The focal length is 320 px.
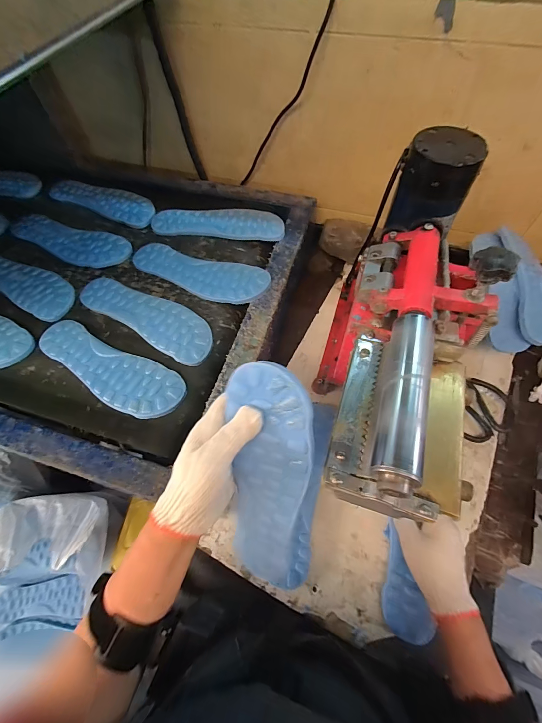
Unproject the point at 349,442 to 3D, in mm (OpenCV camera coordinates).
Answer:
(75, 78, 306)

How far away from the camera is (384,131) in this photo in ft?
1.677

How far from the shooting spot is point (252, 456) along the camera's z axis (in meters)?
0.294

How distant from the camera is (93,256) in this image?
1.863ft

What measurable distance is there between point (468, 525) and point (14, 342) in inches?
28.53

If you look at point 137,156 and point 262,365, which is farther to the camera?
point 137,156

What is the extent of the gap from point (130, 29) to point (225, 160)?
0.223 metres

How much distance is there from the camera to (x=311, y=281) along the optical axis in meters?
0.669

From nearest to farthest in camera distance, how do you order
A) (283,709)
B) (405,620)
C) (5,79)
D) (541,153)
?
(283,709) < (5,79) < (405,620) < (541,153)

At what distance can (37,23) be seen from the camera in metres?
0.299

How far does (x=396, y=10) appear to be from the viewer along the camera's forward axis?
406mm

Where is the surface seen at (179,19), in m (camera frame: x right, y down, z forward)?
(-0.135, -0.508, 0.476)

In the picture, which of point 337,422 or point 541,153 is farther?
point 541,153

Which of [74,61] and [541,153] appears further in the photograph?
[74,61]

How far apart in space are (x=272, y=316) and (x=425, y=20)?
0.420 metres

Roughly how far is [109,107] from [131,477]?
0.685 meters

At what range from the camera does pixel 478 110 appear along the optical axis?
0.458 m

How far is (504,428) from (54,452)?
65.2cm

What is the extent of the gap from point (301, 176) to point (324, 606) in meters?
0.701

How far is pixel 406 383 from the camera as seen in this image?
0.930ft

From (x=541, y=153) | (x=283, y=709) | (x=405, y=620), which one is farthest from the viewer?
(x=541, y=153)

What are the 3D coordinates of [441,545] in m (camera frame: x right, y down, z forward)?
(0.200, 0.216, 0.376)

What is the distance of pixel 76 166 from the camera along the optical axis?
0.722 m
